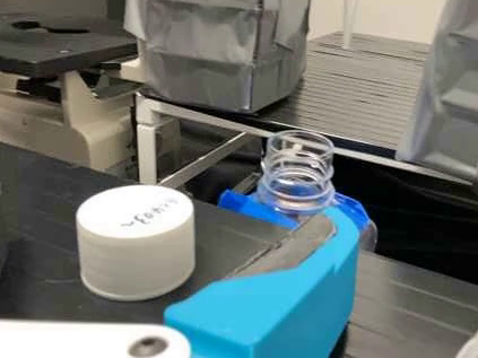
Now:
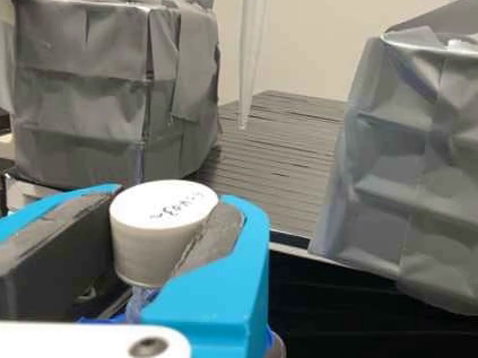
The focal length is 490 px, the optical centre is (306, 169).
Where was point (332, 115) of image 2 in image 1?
[402, 53]
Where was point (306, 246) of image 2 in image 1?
[393, 156]
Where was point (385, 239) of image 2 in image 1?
[465, 146]
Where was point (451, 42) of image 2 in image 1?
out of view
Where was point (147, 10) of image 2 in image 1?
out of view
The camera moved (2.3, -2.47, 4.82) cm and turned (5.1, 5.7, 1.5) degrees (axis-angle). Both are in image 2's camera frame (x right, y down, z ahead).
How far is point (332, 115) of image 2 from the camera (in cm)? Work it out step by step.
Same point in image 1: (402, 53)
Lens distortion: small
With the camera's turn undone = (402, 53) rotated by (-5.1, -5.7, -1.5) degrees = (349, 98)
Disparity in x = 349 - 332 = 17 px
Pixels from centre = 349 - 306 = 43 px
Depth = (focal length · move right - pixels from centre · move ahead) / disparity = (490 · 2.3 - 43 · 4.82) / 17 = (1127 - 207.26) / 17 = 919.74 / 17 = 54.1 cm
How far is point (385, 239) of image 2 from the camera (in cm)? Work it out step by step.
Same point in image 1: (465, 146)
Lens distortion: small
With the camera's turn undone = (465, 146) rotated by (-5.1, -5.7, -1.5) degrees = (412, 186)
Disparity in y = 186 - 239 = -53 px
Pixels from centre = 186 - 169 = 17 px
Depth = (focal length · move down - pixels from centre · move ahead) / disparity = (490 · (-2.47) - 17 · 4.82) / (-53) = (-1210.3 - 81.94) / (-53) = -1292.24 / (-53) = 24.4 cm
